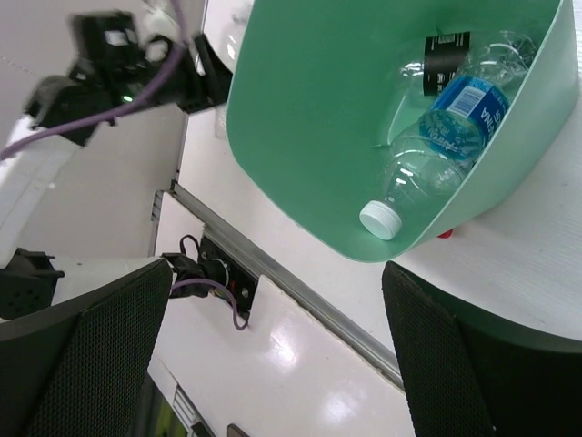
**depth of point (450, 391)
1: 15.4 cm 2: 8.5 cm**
2: 8.5 cm

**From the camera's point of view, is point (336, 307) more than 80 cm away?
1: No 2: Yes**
1: No

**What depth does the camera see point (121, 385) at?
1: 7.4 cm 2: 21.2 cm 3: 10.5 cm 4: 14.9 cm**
3: 10.5 cm

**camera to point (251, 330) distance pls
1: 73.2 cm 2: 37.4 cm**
1: 73.2 cm

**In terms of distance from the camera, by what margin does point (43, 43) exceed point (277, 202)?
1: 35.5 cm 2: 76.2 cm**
1: 35.5 cm

